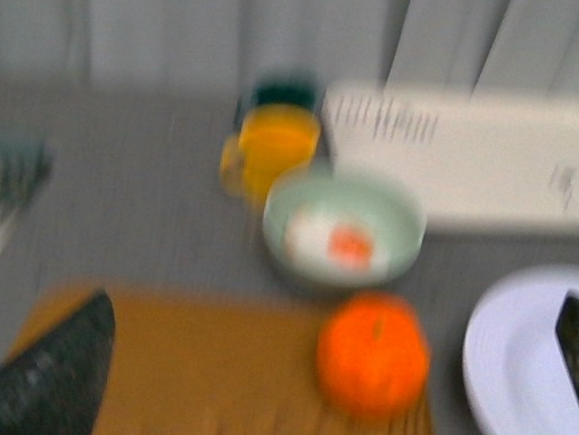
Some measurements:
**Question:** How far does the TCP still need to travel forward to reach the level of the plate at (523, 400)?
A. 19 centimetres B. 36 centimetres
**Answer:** A

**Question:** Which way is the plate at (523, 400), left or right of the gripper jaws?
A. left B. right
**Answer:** B

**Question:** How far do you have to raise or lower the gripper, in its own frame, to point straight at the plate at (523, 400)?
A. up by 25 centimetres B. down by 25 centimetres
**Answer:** B

